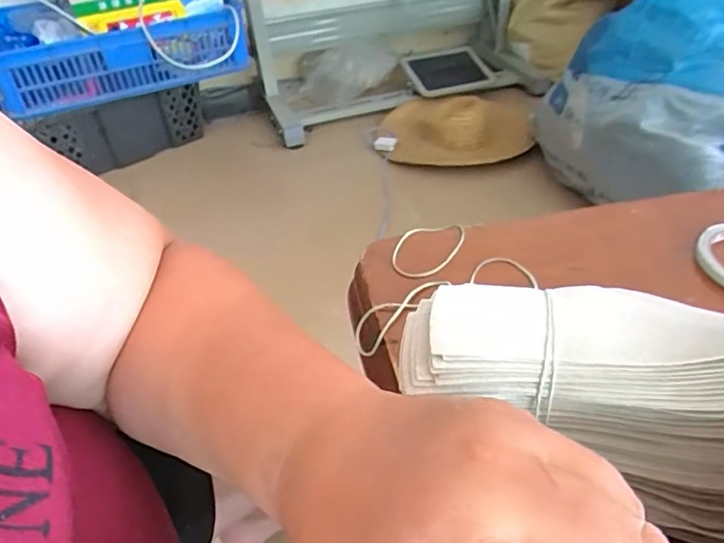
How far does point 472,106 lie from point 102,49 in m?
0.860

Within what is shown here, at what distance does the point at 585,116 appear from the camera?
109.4 cm

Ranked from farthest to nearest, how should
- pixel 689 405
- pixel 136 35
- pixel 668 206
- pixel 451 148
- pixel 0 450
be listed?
1. pixel 451 148
2. pixel 136 35
3. pixel 668 206
4. pixel 689 405
5. pixel 0 450

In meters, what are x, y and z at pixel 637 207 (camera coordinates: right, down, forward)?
(0.246, -0.057, 0.494)

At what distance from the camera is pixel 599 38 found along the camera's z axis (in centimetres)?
108.1

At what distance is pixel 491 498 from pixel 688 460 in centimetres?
15.8

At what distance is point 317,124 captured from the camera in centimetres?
157.5

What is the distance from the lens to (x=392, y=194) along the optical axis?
57.00 inches

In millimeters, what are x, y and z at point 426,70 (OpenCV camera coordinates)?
(194, -603, 1670)

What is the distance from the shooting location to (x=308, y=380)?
0.726ft

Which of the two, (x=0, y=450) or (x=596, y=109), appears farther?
(x=596, y=109)

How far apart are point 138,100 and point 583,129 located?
106.2cm

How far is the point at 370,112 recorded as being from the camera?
63.06 inches

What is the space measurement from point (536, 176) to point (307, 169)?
2.018ft

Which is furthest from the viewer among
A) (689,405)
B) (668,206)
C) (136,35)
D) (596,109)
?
(136,35)

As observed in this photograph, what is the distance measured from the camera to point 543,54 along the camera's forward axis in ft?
5.729

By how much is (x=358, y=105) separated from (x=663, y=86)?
0.854 metres

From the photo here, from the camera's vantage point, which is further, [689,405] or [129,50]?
[129,50]

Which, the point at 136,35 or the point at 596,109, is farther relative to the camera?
the point at 136,35

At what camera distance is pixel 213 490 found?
38.2cm

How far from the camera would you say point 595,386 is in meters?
0.234

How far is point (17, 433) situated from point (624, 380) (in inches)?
8.83

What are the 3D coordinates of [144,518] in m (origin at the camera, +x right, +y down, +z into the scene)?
(-0.104, 0.118, 0.269)
